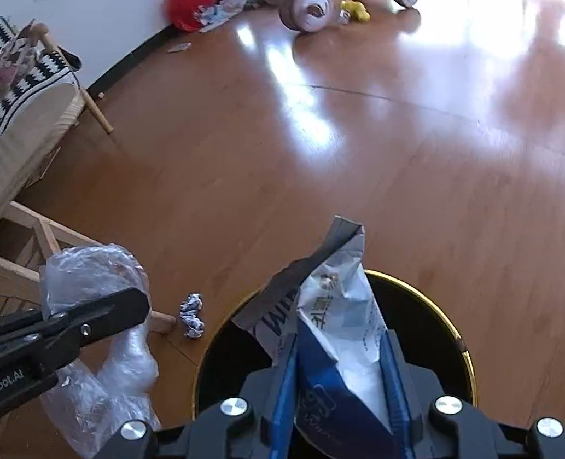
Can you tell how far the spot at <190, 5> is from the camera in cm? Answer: Depth: 182.3cm.
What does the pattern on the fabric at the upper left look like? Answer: It has a black and white pattern of stripes and zigzags.
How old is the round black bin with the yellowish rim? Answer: The photo can't show how old the bin is.
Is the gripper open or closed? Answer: Closed, holding something
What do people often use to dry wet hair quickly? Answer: A hair dryer
